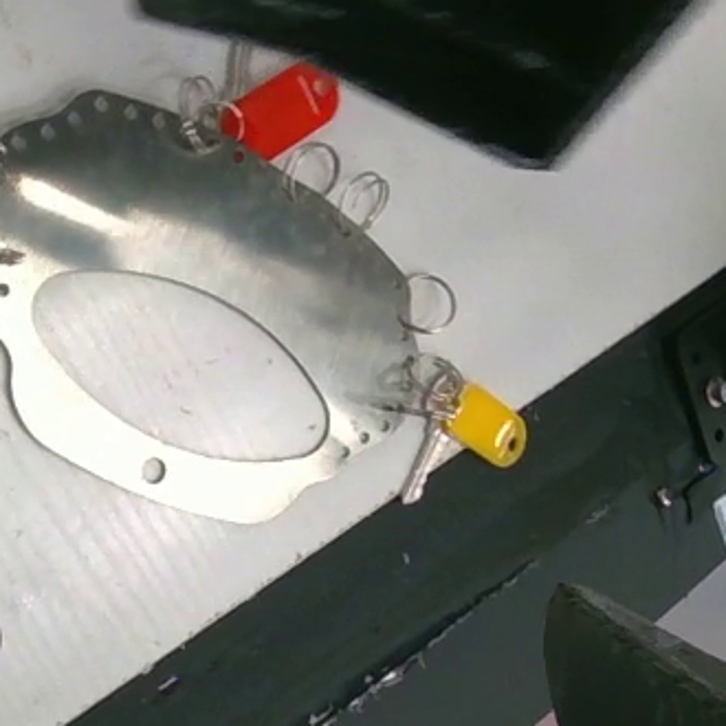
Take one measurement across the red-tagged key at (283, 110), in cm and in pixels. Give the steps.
Real size ≈ 2.3 cm
Edges: (264, 81), (303, 140)
Size in pixels = sqrt((303 - 264)^2 + (140 - 81)^2) = 71 px
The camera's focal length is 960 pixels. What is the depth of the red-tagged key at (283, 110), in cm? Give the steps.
Distance from the camera = focal length * real size / size in pixels = 960 * 2.3 / 71 = 31.1 cm
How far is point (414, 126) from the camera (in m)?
0.35
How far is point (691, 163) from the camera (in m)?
0.42
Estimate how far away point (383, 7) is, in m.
0.15
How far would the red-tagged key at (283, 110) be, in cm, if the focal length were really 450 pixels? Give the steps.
Distance from the camera = focal length * real size / size in pixels = 450 * 2.3 / 71 = 14.6 cm
